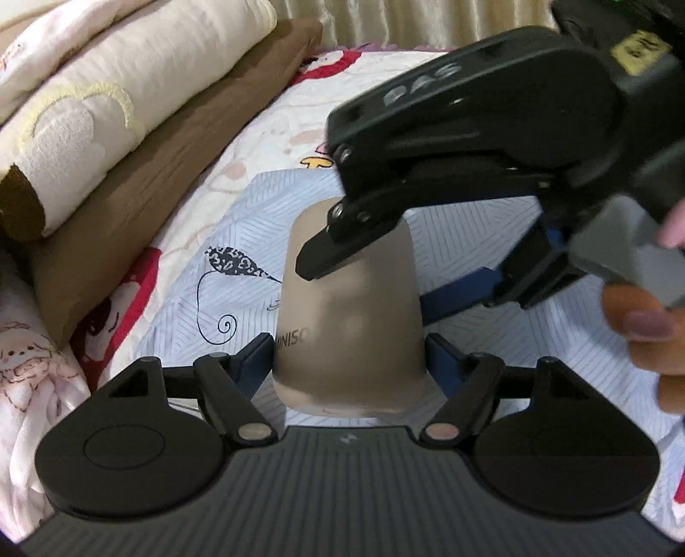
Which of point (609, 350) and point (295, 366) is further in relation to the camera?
point (609, 350)

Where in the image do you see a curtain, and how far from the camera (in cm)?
(428, 21), 63.9 cm

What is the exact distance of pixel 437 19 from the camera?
2.009 feet

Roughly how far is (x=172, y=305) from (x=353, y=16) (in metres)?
0.951

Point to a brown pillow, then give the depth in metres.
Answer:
[141, 180], 0.306 metres

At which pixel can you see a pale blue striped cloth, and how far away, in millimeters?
[240,239], 277 millimeters

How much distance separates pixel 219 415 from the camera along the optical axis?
65 millimetres

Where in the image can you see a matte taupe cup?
[349, 317]

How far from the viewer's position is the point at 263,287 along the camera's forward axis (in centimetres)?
24.1

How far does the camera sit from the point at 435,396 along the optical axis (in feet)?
0.519

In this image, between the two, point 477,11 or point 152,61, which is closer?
point 152,61

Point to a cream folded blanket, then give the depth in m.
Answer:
(107,86), 0.225 m

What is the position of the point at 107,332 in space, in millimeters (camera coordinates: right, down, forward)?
(-276, 79, 287)

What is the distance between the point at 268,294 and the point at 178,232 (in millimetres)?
179

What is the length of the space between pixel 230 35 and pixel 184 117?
0.136 metres

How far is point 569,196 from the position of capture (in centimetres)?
8.8

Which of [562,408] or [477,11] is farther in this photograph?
[477,11]

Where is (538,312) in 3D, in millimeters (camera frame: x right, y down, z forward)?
(122, 31, 175)

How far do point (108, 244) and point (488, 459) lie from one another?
37.6 cm

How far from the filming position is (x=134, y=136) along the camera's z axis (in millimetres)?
285

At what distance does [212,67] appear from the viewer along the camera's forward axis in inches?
13.52

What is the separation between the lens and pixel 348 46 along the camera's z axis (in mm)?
863
